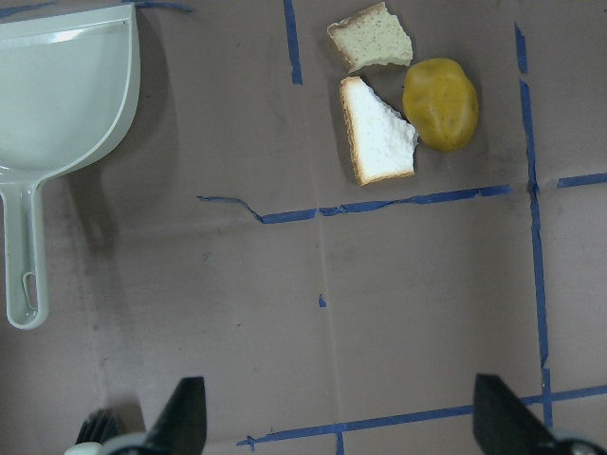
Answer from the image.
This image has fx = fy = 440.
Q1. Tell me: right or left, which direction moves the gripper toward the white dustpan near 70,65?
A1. Left

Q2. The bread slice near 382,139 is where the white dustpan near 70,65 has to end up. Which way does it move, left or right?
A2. Right

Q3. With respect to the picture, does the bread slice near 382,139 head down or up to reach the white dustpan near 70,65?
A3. Up

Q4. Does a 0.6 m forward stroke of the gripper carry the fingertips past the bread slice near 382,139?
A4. Yes

